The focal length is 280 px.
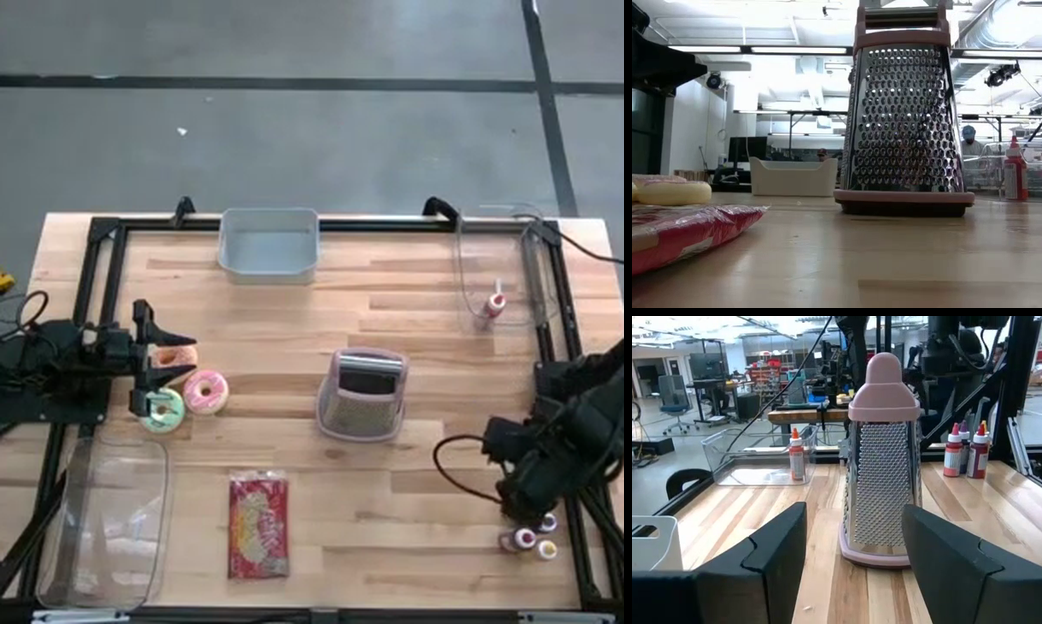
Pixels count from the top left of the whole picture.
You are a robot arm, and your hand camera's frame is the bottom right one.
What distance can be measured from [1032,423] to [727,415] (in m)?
4.17

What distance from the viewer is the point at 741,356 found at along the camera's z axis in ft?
13.96

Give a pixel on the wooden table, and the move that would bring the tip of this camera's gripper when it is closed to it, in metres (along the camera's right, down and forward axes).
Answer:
(1000, 529), offset (0.246, 0.072, 0.321)

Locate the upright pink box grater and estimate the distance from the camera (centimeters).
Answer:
[883,462], 32.2 centimeters

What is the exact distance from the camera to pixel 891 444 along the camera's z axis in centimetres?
31.7

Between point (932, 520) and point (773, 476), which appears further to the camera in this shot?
point (773, 476)

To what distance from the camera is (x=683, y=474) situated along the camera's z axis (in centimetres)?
62.3

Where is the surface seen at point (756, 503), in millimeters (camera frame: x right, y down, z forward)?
(-163, 68, 555)

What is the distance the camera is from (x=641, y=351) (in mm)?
4196

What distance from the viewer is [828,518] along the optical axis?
48.6 centimetres

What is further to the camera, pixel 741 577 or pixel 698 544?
pixel 698 544

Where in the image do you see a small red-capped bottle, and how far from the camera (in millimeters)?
[798, 452], 636 millimeters

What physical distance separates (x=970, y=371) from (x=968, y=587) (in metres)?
0.55

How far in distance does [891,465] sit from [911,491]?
40mm

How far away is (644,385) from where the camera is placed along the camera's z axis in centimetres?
432.6

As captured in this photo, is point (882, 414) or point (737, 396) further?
point (737, 396)

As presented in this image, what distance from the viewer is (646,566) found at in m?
0.36

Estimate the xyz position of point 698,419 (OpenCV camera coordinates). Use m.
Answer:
(-2.191, -0.788, 4.307)

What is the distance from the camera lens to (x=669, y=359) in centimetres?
426.2

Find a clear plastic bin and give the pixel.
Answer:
(741, 456)

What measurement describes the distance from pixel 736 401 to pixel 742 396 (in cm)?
12.6
